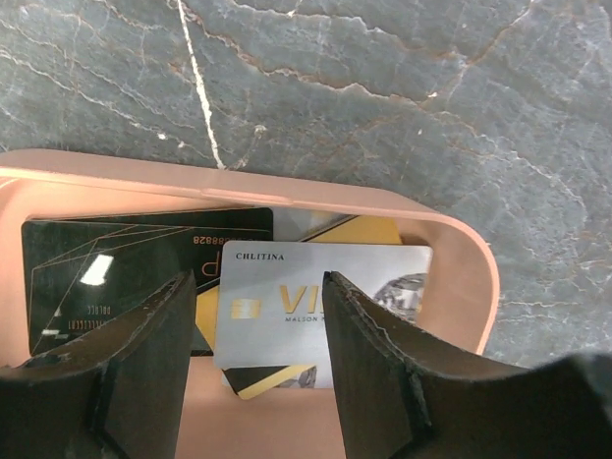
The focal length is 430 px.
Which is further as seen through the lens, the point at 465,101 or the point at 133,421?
the point at 465,101

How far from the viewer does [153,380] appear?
0.088m

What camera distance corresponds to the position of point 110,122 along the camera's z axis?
0.446 feet

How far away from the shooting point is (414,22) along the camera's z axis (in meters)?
0.158

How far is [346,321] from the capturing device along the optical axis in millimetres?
108

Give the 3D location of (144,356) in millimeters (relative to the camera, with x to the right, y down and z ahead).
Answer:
(-32, 25, 82)

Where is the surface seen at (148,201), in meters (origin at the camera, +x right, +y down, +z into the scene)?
(-0.055, -0.010, 0.144)

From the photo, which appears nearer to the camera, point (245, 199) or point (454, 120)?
point (245, 199)

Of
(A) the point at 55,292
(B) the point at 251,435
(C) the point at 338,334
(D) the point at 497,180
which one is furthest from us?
(D) the point at 497,180

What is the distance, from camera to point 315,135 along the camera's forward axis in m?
0.160

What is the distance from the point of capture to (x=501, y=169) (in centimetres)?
19.1

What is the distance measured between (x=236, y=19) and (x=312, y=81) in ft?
0.110

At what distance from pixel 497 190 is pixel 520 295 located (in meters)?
0.060

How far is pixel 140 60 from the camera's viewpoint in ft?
0.437

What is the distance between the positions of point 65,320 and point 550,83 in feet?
0.697

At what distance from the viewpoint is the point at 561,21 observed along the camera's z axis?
177 millimetres

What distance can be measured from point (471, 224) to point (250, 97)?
0.369 feet

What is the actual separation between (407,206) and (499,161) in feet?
0.217

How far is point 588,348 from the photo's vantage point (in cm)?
24.7

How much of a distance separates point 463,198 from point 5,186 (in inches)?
6.90

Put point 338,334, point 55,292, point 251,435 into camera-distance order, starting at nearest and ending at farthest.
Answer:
point 338,334 < point 55,292 < point 251,435

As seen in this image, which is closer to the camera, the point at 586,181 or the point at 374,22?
the point at 374,22

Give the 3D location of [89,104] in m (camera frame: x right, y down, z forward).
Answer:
(-0.071, -0.041, 0.132)
